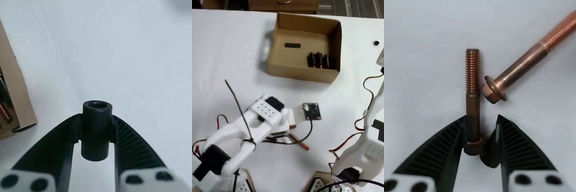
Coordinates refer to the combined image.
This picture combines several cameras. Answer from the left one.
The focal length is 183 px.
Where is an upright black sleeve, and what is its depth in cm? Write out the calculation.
Pixel: (96, 128)
Opposite edges: (97, 160), (100, 100)
Apparent size = √((100 - 97)² + (160 - 100)²) = 60 px
Actual size ≈ 4.4 cm
Distance = focal length × actual size / apparent size = 183 × 4.4 / 60 = 13.4 cm
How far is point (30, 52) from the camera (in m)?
0.26
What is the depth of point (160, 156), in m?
0.25
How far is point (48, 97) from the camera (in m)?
0.26
